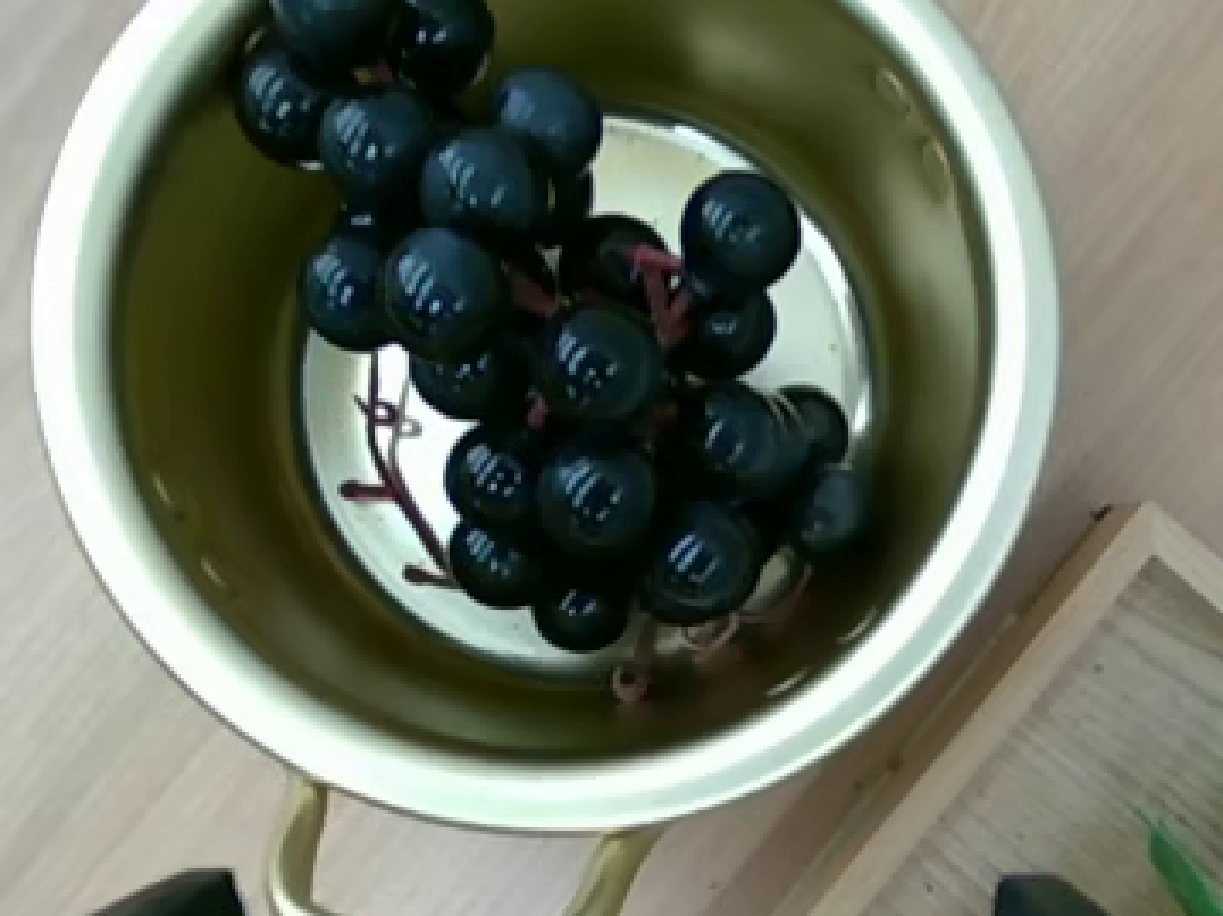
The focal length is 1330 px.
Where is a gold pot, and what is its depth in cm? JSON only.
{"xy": [740, 25], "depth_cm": 24.6}
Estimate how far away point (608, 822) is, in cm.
21.0
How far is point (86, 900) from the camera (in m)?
0.28
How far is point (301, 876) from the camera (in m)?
0.20
